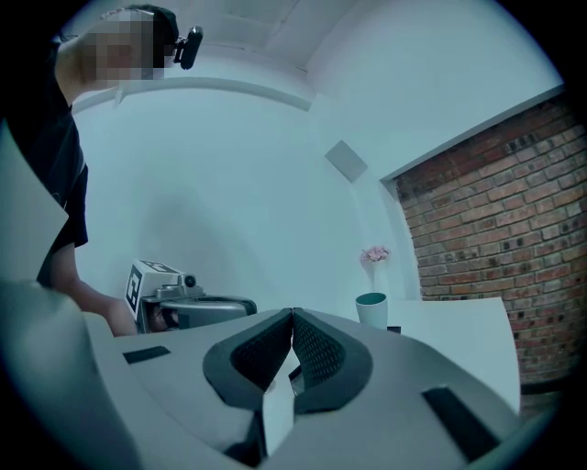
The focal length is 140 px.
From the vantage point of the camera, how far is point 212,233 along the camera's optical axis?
1.294 ft

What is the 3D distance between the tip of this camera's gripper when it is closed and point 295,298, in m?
0.39

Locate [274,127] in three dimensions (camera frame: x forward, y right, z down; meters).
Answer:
(0.605, -0.101, -0.563)

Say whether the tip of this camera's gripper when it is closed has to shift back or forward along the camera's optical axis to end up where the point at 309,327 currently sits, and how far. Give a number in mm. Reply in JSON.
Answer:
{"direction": "back", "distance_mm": 24}

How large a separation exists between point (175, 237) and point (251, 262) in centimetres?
25.1

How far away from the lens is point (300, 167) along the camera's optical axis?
60.6cm

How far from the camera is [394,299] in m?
0.53

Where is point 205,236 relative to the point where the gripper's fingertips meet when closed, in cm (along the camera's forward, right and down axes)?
(27.7, -26.4, -5.2)

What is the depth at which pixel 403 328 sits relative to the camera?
1.150ft

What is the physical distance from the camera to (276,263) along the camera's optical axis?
1.513ft

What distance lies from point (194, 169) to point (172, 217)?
189 mm

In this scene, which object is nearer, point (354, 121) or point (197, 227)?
point (197, 227)

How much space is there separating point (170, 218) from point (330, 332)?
502 mm

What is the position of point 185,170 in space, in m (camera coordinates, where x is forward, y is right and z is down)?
(0.389, -0.384, -0.233)

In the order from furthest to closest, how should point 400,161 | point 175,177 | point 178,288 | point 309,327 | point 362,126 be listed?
1. point 362,126
2. point 400,161
3. point 175,177
4. point 178,288
5. point 309,327

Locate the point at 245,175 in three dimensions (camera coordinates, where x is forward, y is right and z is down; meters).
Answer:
(0.483, -0.184, -0.227)

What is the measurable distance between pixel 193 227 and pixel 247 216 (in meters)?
0.18

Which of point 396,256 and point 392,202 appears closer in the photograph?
point 396,256

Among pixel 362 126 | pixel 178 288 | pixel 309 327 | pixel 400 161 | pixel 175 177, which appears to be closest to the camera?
pixel 309 327

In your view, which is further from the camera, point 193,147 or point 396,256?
point 396,256

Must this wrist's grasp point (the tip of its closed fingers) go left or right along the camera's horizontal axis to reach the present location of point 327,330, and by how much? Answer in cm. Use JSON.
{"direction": "right", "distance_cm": 2.7}

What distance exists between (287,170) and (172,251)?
526 mm

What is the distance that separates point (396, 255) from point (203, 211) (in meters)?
0.81

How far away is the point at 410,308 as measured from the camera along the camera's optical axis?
17.69 inches

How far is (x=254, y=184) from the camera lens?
1.611ft

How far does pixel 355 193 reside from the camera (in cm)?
71.6

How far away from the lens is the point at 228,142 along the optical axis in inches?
18.94
